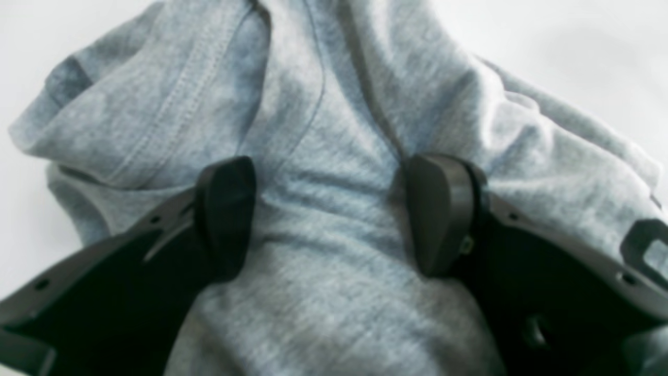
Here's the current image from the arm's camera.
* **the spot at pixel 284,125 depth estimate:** 3.9 in
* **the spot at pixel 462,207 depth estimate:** 2.9 in
